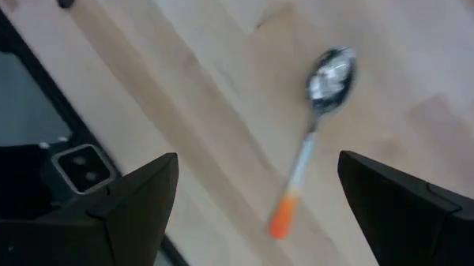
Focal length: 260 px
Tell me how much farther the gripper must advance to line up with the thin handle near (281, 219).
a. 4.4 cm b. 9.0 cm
b. 9.0 cm

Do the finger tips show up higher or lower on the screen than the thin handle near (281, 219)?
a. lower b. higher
b. higher

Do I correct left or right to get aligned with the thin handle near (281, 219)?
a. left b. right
b. right

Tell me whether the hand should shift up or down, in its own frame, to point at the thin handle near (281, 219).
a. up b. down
b. down

